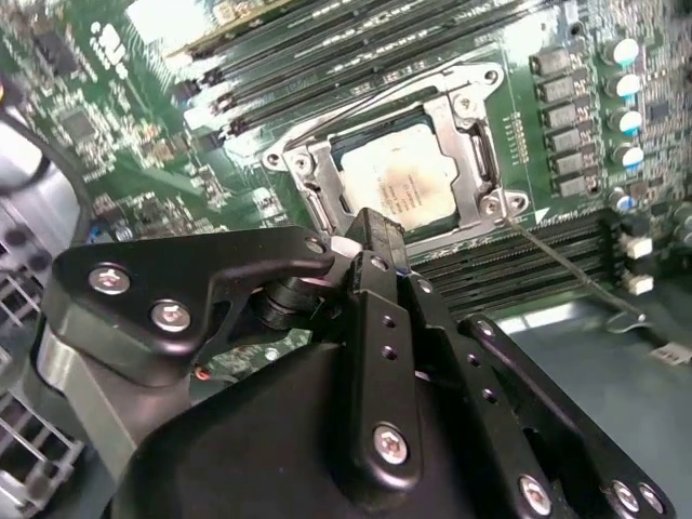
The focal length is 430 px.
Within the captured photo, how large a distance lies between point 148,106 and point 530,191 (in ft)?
0.556

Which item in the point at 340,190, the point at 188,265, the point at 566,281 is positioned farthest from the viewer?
the point at 566,281

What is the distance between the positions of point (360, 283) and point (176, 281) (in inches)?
1.89

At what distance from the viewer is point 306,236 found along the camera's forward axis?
0.122 meters

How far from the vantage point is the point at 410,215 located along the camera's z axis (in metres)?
0.189

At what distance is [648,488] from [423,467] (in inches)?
2.17

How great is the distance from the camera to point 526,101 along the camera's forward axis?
170 millimetres

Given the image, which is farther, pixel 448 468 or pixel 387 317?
pixel 387 317

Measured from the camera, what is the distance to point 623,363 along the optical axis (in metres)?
0.183

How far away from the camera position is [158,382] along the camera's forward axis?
0.071m

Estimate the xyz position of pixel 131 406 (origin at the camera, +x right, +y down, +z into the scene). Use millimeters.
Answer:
(-34, 24, 67)

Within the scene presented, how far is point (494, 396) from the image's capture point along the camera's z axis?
0.288 feet

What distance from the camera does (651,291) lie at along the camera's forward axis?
0.670ft

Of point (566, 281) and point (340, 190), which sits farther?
point (566, 281)

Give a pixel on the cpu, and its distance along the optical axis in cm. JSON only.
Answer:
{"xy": [402, 182], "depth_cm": 18.2}

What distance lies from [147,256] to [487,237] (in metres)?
0.159

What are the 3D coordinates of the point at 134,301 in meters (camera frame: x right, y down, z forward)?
(-0.035, 0.008, 0.072)

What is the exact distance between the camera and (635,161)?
0.562ft
